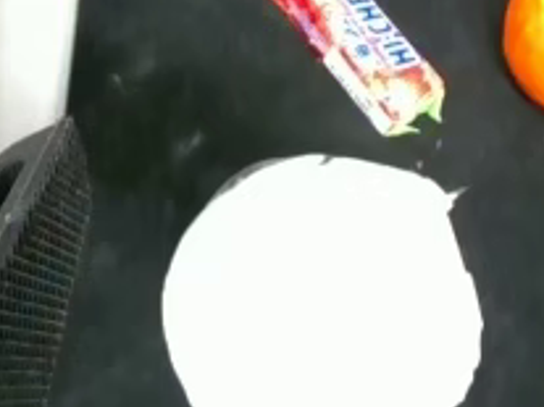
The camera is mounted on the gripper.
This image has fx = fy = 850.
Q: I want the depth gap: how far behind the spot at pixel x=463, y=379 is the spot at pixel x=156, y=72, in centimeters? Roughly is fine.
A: 4
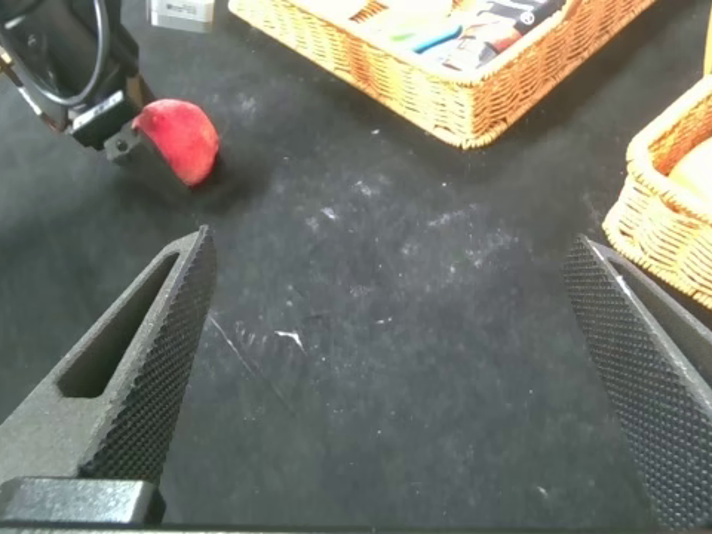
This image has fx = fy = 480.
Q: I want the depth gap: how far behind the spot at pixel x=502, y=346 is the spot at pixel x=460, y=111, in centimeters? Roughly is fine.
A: 7
